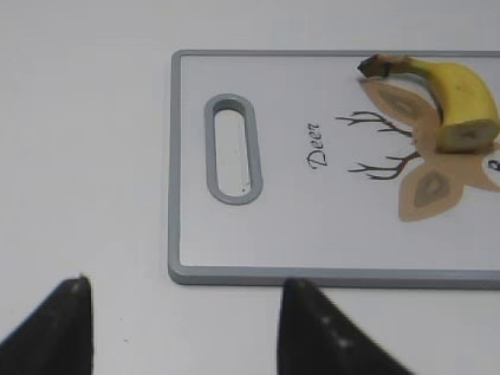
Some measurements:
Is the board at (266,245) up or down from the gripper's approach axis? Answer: In the gripper's own frame, pointing straight at the board at (266,245) requires the gripper to move down.
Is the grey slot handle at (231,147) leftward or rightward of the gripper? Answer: To line up with the grey slot handle at (231,147), the gripper must shift right.
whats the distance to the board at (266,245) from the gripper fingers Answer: Straight-line range from the fingertips to the board at (266,245): 27.3 centimeters.
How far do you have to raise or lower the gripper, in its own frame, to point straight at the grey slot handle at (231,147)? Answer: In the gripper frame, the vertical correction needed to align with the grey slot handle at (231,147) is 7.0 centimeters down.
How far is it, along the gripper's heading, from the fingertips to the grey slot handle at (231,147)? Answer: The remaining forward travel before the fingers are even with the grey slot handle at (231,147) is 32.2 centimeters.
